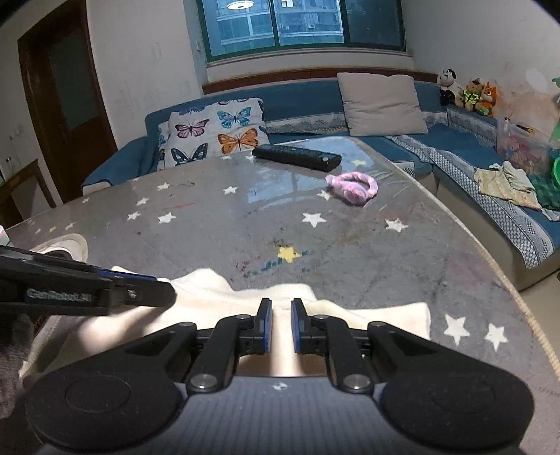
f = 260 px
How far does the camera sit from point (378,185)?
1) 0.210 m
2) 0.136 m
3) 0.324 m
3) 0.324 m
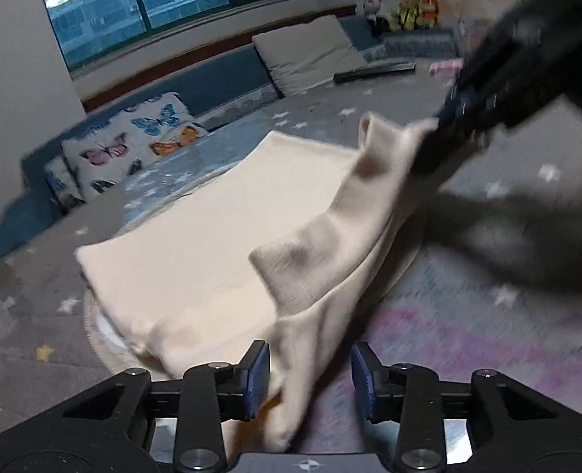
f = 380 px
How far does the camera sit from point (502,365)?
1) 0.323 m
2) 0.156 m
2) 0.156 m
